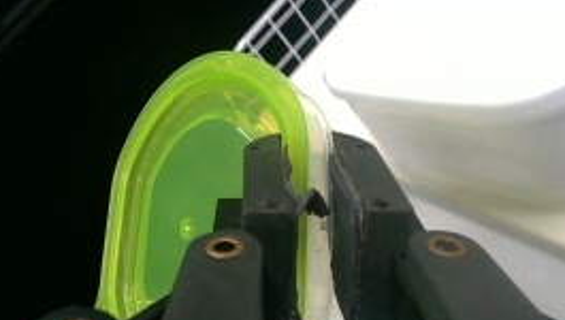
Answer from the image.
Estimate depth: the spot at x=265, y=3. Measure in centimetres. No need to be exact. 126cm.
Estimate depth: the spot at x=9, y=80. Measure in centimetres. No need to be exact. 101cm.
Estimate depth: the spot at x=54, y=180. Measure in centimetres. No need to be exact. 111cm.
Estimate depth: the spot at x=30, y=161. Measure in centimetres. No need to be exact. 107cm.
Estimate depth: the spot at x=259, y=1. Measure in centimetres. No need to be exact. 125cm.
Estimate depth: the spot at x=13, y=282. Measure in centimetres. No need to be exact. 112cm.
